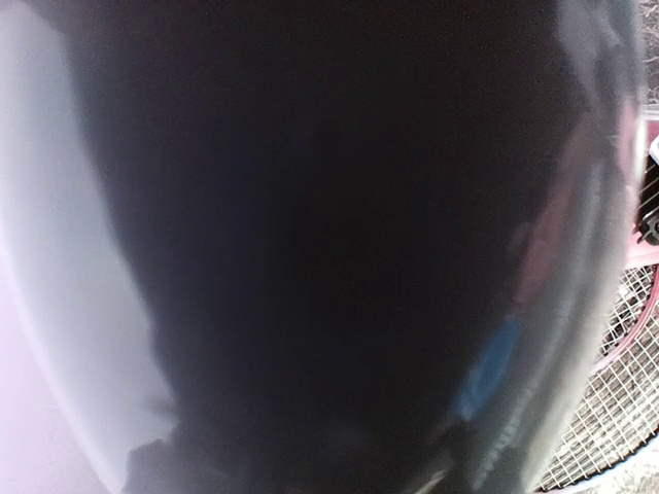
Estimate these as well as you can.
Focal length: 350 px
- the spot at [624, 296] depth from viewpoint: 7.0 inches
- distance camera to the spot at [583, 443]: 6.3 inches
